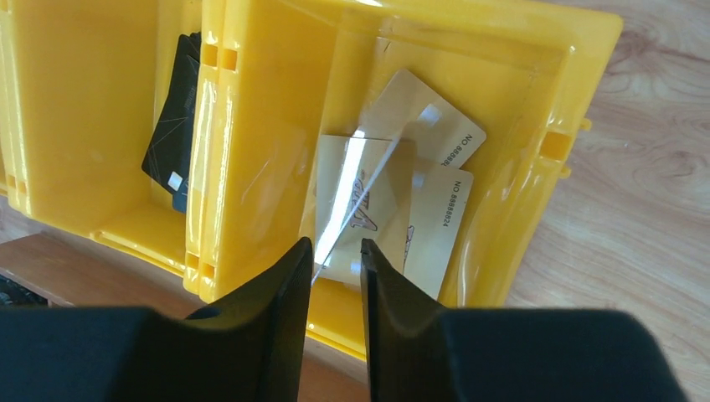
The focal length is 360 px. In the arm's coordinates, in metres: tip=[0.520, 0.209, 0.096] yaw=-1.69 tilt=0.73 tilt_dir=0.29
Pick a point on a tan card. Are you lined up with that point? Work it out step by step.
Tan card: at (442, 183)
Where the gripper would land if lowered straight down: (374, 214)
Gap right in the picture ≈ 0.035 m
Gap up in the picture ≈ 0.019 m
Picture right, in the arm's axes = (cos(yaw), sin(yaw)) = (cos(-1.69), sin(-1.69)) = (-0.119, -0.993)
Picture up, in the arm's axes = (-sin(yaw), cos(yaw)) = (0.993, -0.119)
Move = gap right × picture right + gap up × picture up = 0.035 × (-0.119, -0.993) + 0.019 × (0.993, -0.119) = (0.015, -0.037) m
Target = tip + move = (0.520, 0.209) + (0.015, -0.037) = (0.535, 0.172) m
Length of the move = √(0.015² + (-0.037)²) = 0.040 m
Lined up (within 0.02 m)? 0.040 ≥ 0.02, so no
